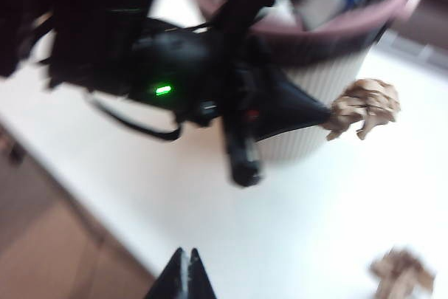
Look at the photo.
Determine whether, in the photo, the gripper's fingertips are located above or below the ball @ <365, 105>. below
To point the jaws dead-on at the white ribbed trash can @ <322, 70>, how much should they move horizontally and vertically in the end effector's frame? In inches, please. right by 4 inches and down by 2 inches
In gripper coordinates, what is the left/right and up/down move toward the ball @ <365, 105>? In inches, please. right by 5 inches and down by 2 inches
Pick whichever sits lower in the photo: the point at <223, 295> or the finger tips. the point at <223, 295>
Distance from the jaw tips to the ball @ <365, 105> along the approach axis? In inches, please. 7 inches
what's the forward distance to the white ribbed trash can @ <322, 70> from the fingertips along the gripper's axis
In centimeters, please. 26 centimeters
